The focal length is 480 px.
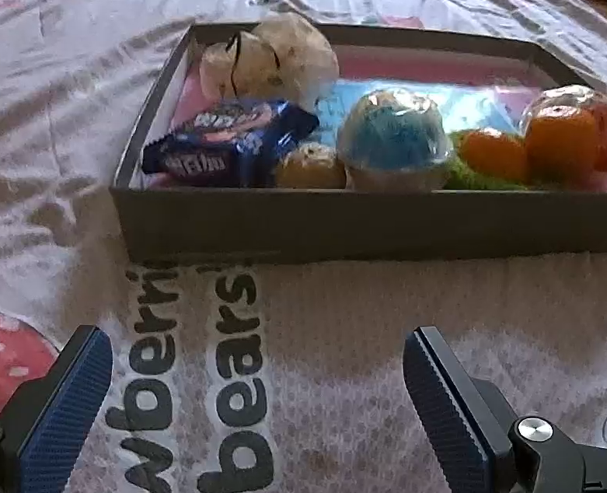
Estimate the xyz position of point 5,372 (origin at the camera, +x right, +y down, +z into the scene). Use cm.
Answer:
(-10.4, 4.7, 14.3)

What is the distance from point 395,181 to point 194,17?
1.110 feet

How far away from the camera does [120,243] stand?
0.208 metres

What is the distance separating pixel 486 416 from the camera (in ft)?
0.276

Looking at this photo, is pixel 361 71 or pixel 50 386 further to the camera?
pixel 361 71

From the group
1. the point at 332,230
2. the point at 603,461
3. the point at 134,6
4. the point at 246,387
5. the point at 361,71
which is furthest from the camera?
the point at 134,6

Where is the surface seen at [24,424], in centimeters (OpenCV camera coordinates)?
(-4.9, 3.3, 7.2)

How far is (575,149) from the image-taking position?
0.205 metres

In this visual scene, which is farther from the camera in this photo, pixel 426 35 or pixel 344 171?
pixel 426 35

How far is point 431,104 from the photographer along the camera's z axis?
0.676ft

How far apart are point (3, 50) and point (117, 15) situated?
0.415 feet

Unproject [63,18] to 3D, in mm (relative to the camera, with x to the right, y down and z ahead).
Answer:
(-254, -241, 424)

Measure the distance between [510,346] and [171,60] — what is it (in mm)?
262

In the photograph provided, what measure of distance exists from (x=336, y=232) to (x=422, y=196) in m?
0.038

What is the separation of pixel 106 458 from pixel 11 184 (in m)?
0.173

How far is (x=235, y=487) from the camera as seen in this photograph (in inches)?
5.22

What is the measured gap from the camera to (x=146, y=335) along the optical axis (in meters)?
0.168

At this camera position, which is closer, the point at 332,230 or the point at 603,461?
the point at 603,461

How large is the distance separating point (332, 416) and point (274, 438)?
2.0 centimetres

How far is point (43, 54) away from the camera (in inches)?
13.96

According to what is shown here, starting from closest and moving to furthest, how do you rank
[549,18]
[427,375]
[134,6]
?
[427,375] < [134,6] < [549,18]

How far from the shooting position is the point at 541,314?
184 millimetres

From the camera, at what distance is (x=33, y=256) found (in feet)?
0.648
